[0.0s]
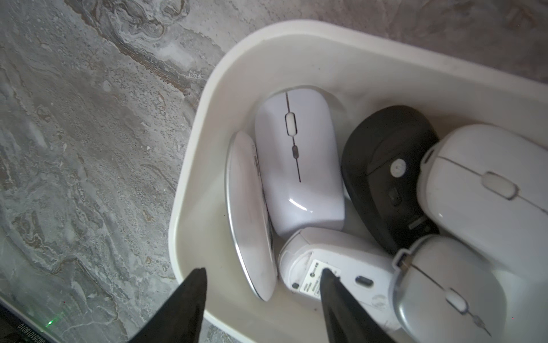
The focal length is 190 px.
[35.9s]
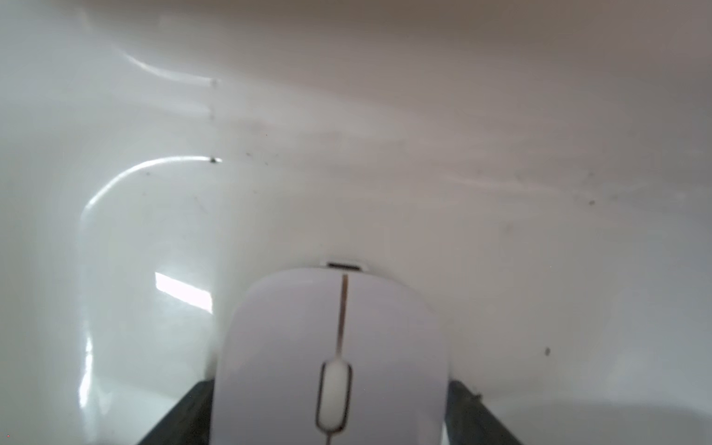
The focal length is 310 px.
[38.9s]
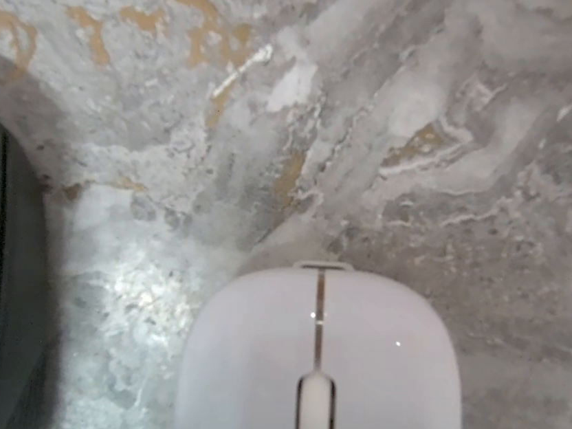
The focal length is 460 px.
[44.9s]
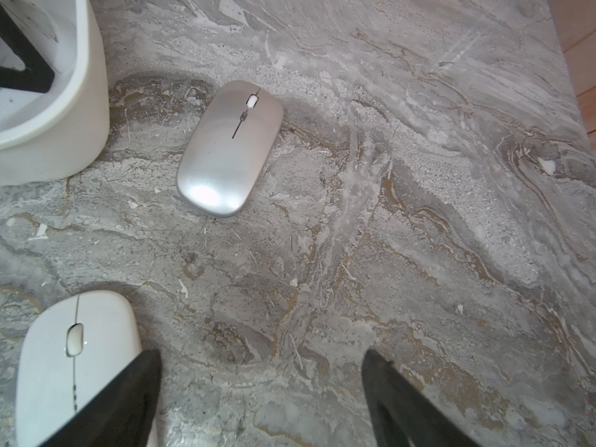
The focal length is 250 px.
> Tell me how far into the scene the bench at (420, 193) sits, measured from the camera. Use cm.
25.2 cm
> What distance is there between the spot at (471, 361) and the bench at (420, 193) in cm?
13.4 cm
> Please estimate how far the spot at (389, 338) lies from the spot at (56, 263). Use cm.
24.7 cm
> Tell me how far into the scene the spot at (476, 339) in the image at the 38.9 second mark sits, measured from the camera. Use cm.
9.8 cm
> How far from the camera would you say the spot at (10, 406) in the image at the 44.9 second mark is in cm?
12.4 cm
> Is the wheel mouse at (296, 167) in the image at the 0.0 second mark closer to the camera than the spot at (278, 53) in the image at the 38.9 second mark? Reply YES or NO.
NO
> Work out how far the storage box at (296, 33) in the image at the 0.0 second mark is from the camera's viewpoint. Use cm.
8.8 cm
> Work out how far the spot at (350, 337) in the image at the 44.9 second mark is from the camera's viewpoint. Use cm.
19.8 cm
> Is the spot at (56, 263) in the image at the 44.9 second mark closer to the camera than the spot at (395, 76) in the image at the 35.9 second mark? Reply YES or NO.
NO
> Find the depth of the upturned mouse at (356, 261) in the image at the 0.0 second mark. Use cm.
12.5 cm
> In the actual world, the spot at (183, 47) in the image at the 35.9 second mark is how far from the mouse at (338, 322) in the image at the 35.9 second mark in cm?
6.8 cm
